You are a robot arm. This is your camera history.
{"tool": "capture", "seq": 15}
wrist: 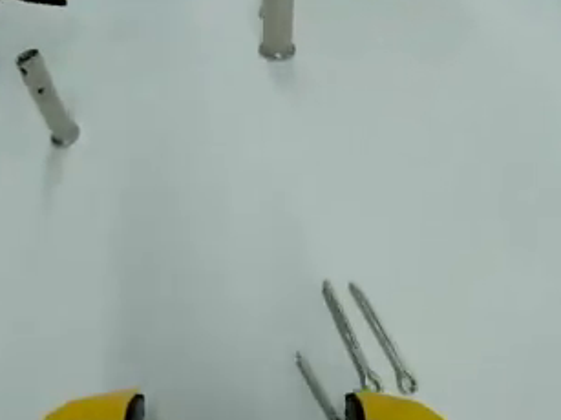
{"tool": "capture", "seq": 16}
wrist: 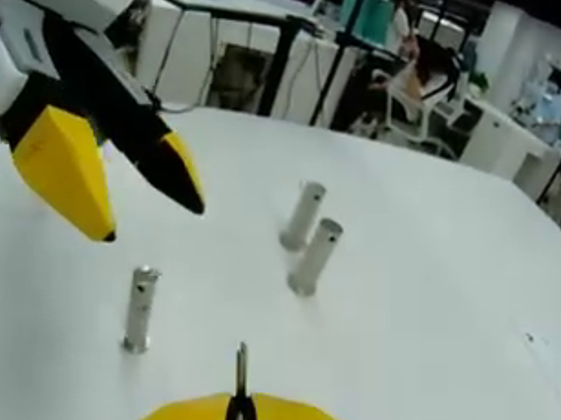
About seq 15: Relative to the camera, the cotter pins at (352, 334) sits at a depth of 150 mm.
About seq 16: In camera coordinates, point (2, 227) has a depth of 251 mm.
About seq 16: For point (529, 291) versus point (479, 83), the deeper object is point (479, 83).
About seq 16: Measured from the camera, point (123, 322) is 230 mm away.
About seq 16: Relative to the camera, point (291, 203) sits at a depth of 433 mm.
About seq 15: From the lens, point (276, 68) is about 244 mm away.
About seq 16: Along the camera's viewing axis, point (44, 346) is 191 mm out.
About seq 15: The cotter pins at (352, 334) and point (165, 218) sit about 99 mm from each other.
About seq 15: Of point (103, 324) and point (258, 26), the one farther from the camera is point (258, 26).
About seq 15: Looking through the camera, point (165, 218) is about 177 mm away.
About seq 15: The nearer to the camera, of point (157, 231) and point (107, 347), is point (107, 347).
